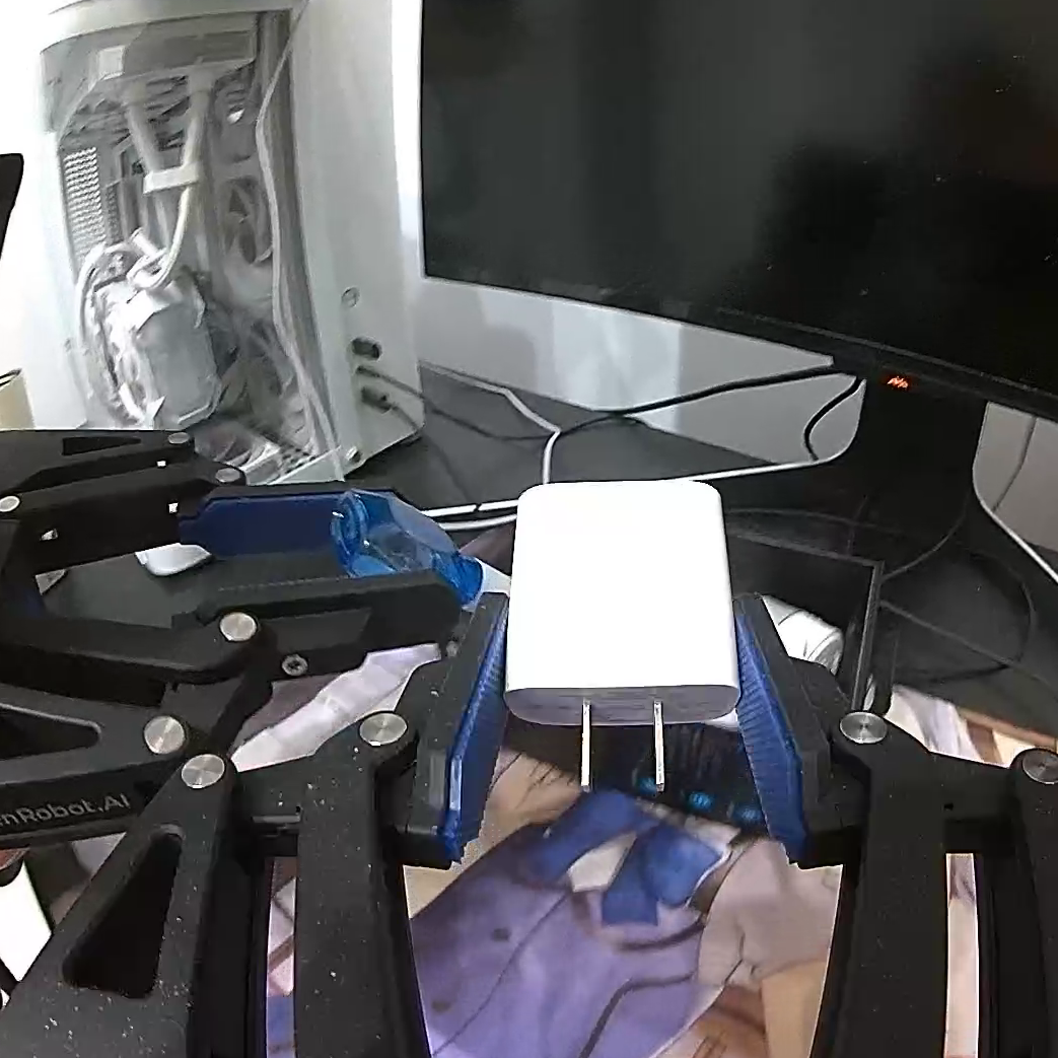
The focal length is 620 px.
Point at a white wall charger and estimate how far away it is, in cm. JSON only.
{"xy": [623, 598], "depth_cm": 10.7}
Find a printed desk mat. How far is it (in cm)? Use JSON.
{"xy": [643, 903], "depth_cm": 20.3}
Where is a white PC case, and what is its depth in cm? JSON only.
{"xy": [227, 213], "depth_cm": 41.3}
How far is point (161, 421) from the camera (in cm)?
37.9
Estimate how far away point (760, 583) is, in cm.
30.8
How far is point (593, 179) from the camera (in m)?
0.29
